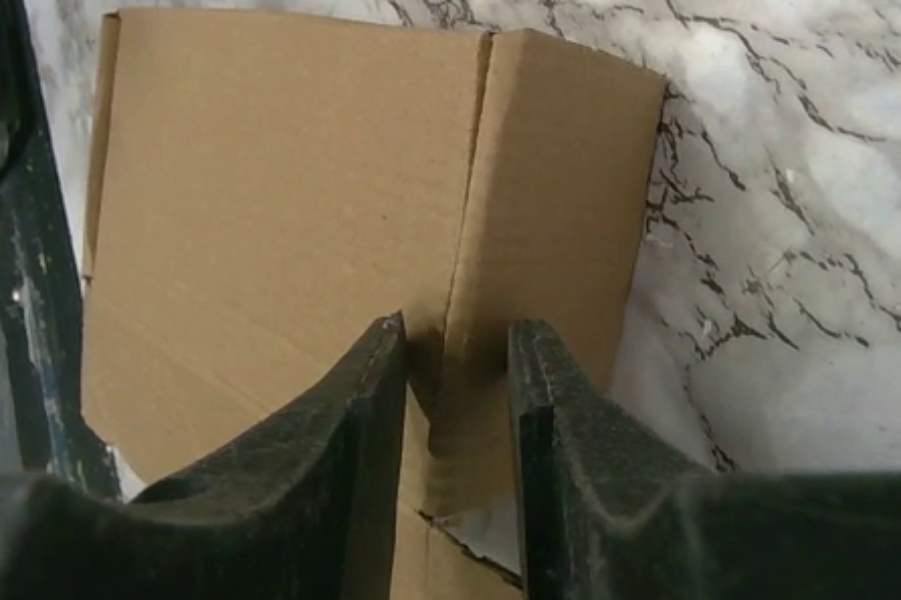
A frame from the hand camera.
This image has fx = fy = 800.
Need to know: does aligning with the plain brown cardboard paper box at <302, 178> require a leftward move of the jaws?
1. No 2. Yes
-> 2
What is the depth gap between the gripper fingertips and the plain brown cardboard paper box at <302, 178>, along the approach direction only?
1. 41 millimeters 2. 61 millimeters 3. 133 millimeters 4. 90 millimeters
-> 1
